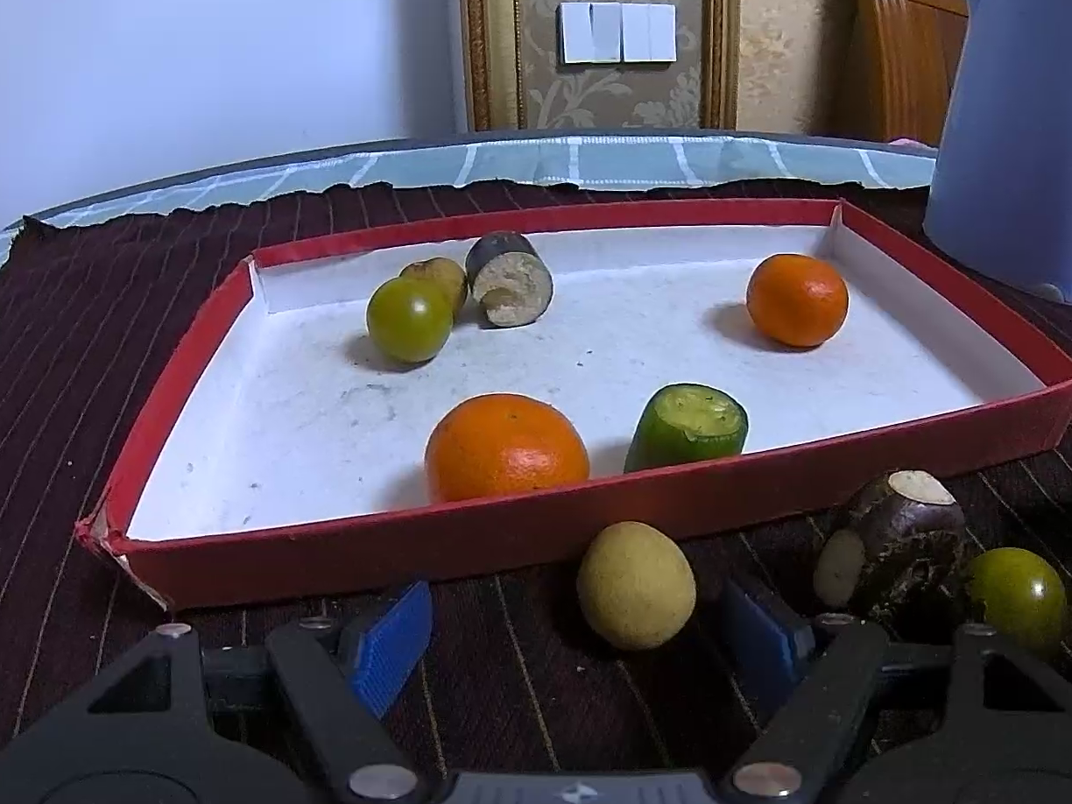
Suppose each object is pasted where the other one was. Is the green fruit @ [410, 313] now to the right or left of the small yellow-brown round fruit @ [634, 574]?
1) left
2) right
2

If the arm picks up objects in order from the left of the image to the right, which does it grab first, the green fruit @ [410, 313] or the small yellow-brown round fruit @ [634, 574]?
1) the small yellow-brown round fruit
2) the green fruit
2

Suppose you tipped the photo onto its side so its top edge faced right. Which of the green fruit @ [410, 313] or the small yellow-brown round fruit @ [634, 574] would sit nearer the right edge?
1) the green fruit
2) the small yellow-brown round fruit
1

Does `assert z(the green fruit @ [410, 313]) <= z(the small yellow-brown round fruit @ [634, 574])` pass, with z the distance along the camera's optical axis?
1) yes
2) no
2

